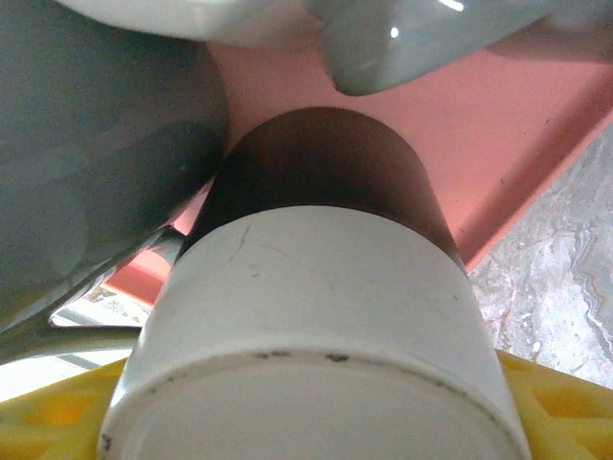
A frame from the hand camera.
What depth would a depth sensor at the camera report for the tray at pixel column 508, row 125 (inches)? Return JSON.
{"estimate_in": 5.0}
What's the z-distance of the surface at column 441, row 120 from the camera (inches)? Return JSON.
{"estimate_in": 5.1}
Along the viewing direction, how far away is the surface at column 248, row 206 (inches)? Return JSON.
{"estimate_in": 3.1}
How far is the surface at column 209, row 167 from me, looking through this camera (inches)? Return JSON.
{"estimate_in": 4.6}
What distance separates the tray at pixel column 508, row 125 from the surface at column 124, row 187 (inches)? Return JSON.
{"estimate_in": 4.8}
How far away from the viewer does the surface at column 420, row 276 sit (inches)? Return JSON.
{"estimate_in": 2.5}
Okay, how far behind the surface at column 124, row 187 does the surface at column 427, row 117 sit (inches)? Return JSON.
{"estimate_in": 1.9}
